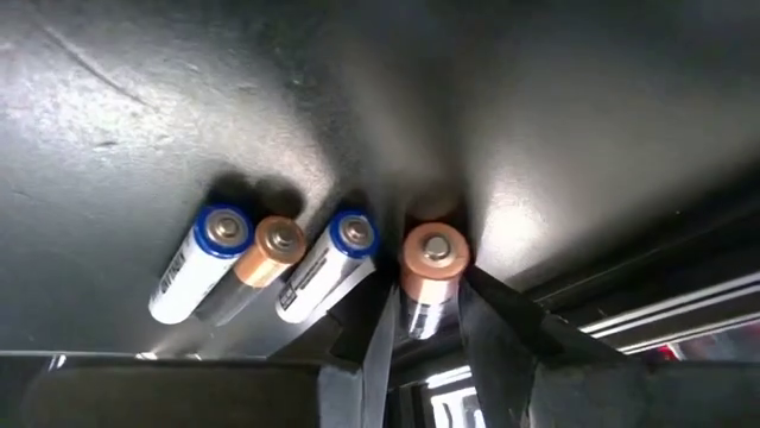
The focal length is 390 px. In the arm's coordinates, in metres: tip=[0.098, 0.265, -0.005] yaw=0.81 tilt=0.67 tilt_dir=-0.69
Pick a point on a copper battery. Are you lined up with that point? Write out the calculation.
Copper battery: at (430, 268)
Going straight down, the gripper lands at: (420, 282)
Error right in the image ≈ 0.000 m
Error up in the image ≈ 0.023 m
Image right, in the arm's axes = (cos(yaw), sin(yaw)) = (cos(0.81), sin(0.81)) = (0.689, 0.724)
Image up, in the arm's axes = (-sin(yaw), cos(yaw)) = (-0.724, 0.689)
Move = error right · image right + error up · image up = 0.000 · (0.689, 0.724) + 0.023 · (-0.724, 0.689) = (-0.017, 0.016) m
Target = tip + move = (0.098, 0.265) + (-0.017, 0.016) = (0.081, 0.281) m
Distance to move = √((-0.017)² + 0.016²) = 0.023 m
Lined up (within 0.02 m)? 0.023 ≥ 0.02, so no
